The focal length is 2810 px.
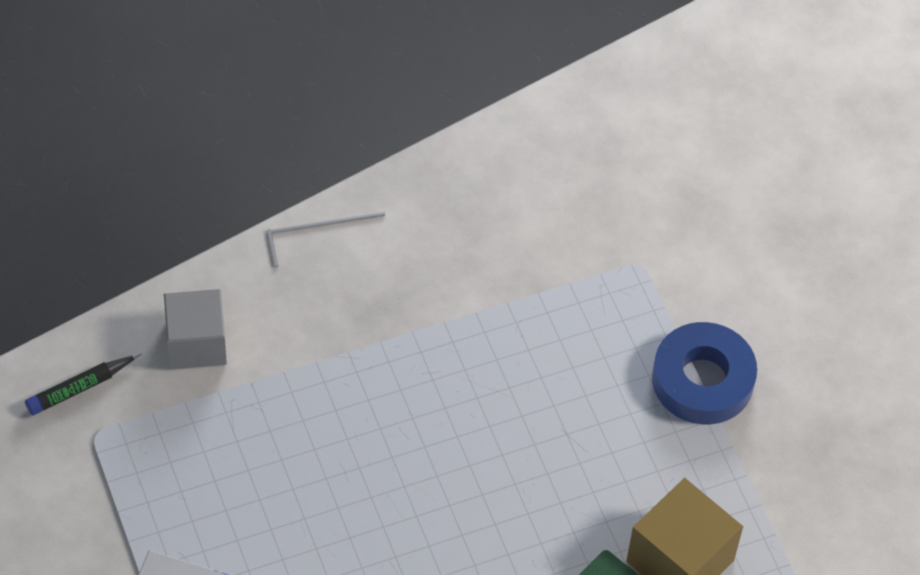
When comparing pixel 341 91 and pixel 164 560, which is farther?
pixel 341 91

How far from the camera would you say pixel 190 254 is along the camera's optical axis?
9.698 ft

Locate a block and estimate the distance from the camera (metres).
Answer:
(195, 328), 1.898 metres

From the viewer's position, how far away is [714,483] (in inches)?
74.47

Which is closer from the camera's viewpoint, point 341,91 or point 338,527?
point 338,527

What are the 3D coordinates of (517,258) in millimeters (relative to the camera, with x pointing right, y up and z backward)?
(40, 21, -1983)

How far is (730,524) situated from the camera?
181.8cm

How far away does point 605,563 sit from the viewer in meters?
1.829

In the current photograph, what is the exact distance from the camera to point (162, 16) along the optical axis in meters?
3.118

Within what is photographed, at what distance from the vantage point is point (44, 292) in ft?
9.595

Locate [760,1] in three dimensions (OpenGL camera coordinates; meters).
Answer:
(0.226, 0.215, -2.111)

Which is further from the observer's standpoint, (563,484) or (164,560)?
(563,484)

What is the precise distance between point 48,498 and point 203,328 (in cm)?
15.3

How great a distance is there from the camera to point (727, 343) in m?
1.927

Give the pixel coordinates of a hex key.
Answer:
(310, 226)

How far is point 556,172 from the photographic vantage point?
2023 mm

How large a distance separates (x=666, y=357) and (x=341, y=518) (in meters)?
0.250

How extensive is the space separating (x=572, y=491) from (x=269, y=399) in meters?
0.216

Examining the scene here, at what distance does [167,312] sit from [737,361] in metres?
0.390
